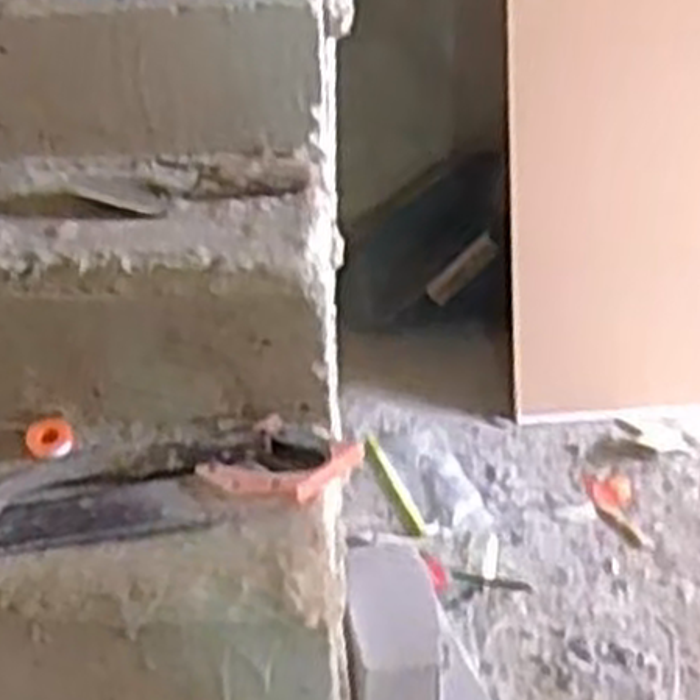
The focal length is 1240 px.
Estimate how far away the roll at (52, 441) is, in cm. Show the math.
Edges: (24, 438), (74, 438)
Physical size ≈ 5.7 cm
Size in the image = 74 - 24 = 50 px
Depth = focal length * physical size / size in the image = 1240 * 5.7 / 50 = 141.4 cm
